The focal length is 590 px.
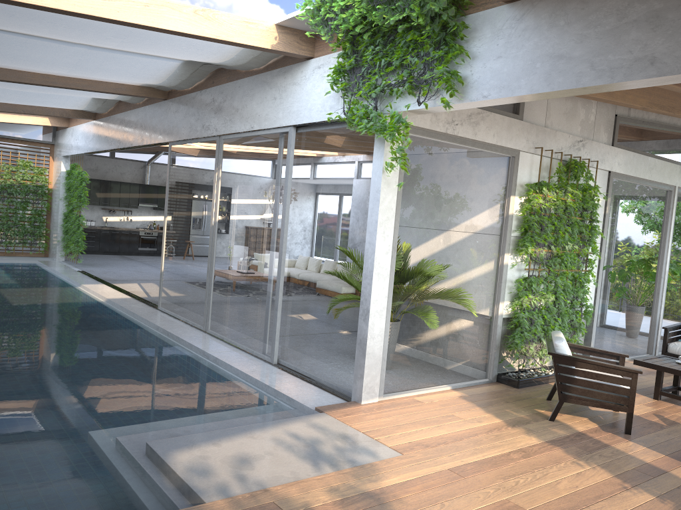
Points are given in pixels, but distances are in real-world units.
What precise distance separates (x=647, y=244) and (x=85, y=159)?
15762mm

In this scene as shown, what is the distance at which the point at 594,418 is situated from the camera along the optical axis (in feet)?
18.8

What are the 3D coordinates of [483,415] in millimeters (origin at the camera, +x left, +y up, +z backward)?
(-1339, -1501, -5511)

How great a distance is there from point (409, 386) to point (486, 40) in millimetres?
3340

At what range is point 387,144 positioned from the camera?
5.39m

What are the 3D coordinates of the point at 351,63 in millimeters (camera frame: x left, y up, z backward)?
(-103, 1804, -5545)

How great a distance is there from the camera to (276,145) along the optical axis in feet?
22.6

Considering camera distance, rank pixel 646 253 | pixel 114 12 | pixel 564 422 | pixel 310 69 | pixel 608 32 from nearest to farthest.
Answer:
pixel 608 32
pixel 114 12
pixel 564 422
pixel 310 69
pixel 646 253

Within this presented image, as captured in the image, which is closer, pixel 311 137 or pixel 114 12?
pixel 114 12

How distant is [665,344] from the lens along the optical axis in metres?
8.25

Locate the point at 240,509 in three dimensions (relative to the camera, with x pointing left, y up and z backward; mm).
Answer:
(576, -1468, -3394)

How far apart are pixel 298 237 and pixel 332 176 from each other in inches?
34.1

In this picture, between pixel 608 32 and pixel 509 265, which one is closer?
pixel 608 32

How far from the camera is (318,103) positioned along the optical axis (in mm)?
6213

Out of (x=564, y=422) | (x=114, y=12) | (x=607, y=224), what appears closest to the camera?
(x=114, y=12)

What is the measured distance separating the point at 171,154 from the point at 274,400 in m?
5.23

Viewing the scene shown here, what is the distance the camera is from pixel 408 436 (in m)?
4.79

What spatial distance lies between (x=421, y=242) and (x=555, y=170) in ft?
6.93

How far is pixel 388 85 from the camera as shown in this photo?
17.1ft

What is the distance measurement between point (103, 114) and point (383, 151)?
919cm

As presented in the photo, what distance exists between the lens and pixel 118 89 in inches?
361

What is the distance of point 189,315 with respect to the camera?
8.69m
